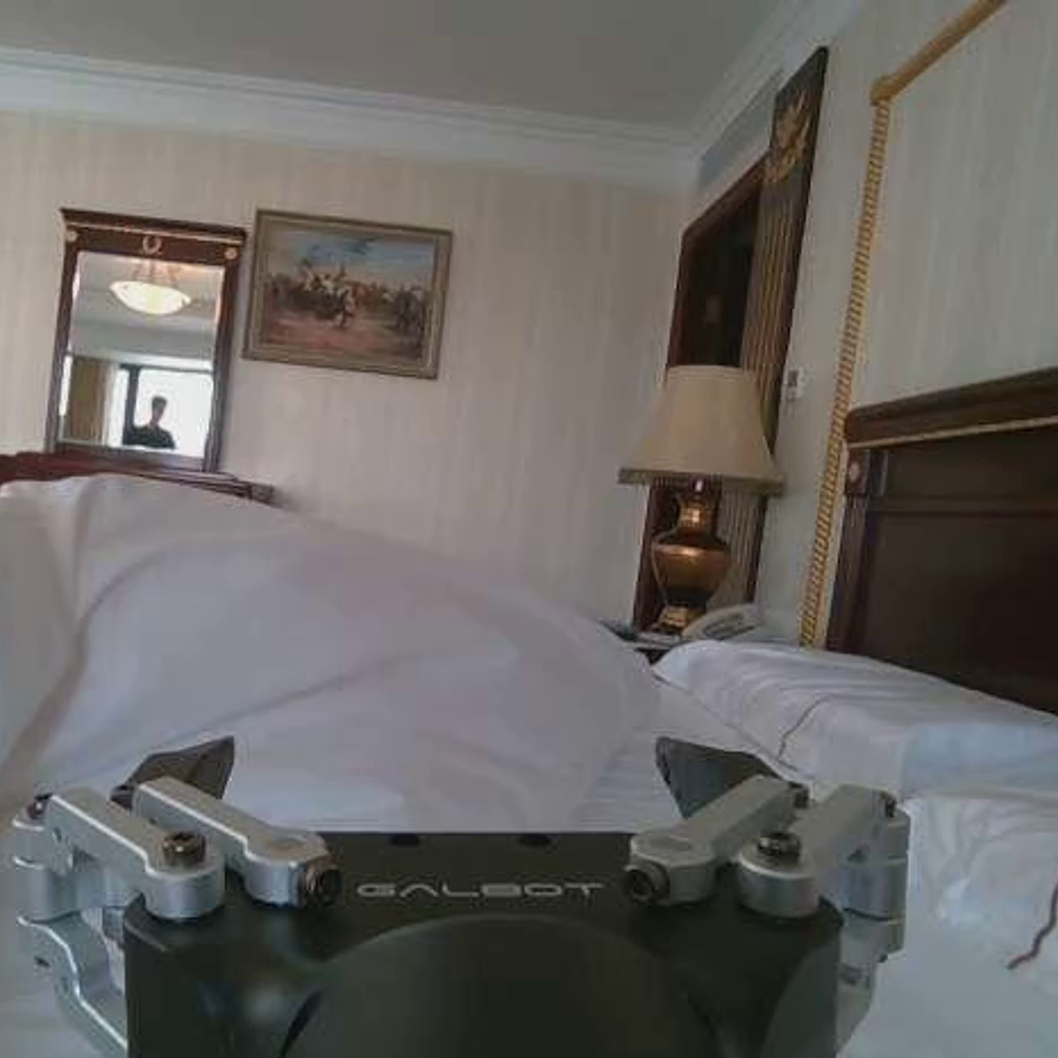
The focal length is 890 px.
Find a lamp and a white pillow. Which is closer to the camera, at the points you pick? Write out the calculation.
Lamp: at (704, 430), depth ≈ 226.2 cm
White pillow: at (832, 716), depth ≈ 118.3 cm
Comparison: 118.3 < 226.2
Answer: white pillow
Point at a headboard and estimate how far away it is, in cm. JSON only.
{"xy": [988, 577], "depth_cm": 145.3}
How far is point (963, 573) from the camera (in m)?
1.521
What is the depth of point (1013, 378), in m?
1.413
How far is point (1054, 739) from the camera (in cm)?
106.7
